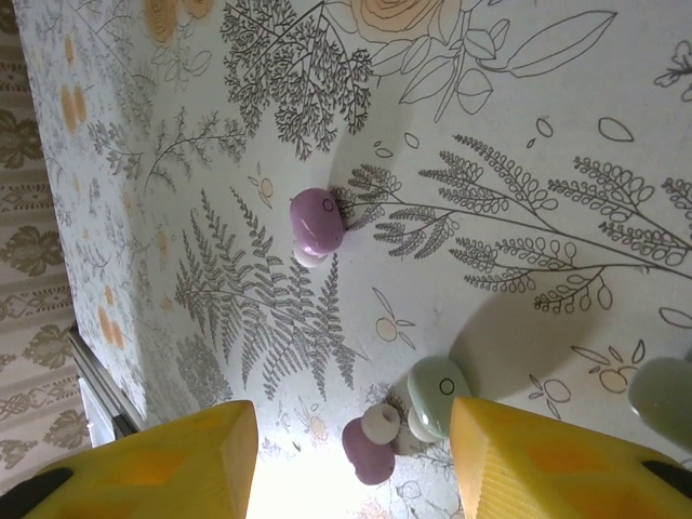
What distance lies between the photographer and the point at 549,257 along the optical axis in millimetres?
92

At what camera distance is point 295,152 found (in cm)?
14.8

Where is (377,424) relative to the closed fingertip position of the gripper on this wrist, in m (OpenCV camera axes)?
(0.008, 0.017, 0.041)

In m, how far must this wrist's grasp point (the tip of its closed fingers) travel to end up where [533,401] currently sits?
0.045

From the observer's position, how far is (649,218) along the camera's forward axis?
78 mm

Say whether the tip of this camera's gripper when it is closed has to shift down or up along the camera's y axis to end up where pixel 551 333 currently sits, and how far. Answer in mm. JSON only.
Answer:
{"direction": "up", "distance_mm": 19}

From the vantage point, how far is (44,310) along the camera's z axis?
574 mm

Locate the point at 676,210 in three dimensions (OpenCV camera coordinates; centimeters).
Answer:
(5.8, -0.9, 7.5)

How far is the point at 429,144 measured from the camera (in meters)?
0.108

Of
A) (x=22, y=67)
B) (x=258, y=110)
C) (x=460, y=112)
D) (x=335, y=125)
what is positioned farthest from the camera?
(x=22, y=67)

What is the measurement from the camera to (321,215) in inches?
5.11

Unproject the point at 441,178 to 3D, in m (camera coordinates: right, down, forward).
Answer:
(0.024, -0.021, 0.108)

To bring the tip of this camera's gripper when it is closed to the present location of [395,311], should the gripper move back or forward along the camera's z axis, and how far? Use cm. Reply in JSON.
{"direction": "forward", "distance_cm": 3.6}

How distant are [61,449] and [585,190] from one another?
2.574 feet

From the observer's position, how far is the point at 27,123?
51.5 cm

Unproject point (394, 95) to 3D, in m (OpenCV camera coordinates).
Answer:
(0.012, -0.044, 0.113)

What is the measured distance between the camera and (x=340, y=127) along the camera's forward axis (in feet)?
0.428

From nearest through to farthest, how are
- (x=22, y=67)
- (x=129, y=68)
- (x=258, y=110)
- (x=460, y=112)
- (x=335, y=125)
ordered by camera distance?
(x=460, y=112), (x=335, y=125), (x=258, y=110), (x=129, y=68), (x=22, y=67)

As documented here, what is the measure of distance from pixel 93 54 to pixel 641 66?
32.3cm

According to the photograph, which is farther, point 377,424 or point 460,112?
point 377,424

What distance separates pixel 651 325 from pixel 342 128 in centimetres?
9.4

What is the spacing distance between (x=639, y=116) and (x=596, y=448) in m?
0.058

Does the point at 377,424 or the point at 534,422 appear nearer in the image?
the point at 534,422

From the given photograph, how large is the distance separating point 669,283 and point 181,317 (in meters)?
0.249

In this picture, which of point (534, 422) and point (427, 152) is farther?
point (427, 152)

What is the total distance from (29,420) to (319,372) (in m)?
0.639

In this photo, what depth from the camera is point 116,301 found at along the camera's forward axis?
37.1cm
